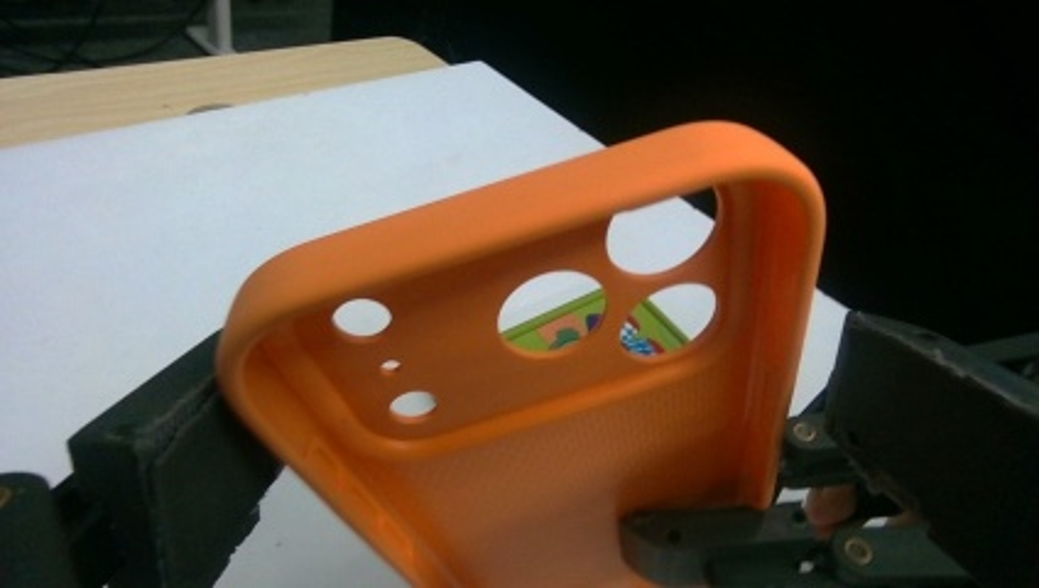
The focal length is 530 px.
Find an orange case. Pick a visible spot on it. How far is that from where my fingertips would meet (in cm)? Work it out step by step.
Where the fingertips would meet: pixel (564, 329), depth ≈ 11.4 cm
Orange case: pixel (586, 434), depth ≈ 9.0 cm
Forward = object depth − fingertip depth = 9.0 − 11.4 = -2.4 cm
Right of the fingertips ≈ 0.2 cm
Down from the fingertips ≈ 1.6 cm
Distance = √(forward² + right² + down²) = √((-2.4)² + 0.2² + 1.6²) = 2.9 cm
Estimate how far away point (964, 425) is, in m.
0.065
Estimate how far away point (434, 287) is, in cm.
6.9
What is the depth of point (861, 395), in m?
0.080
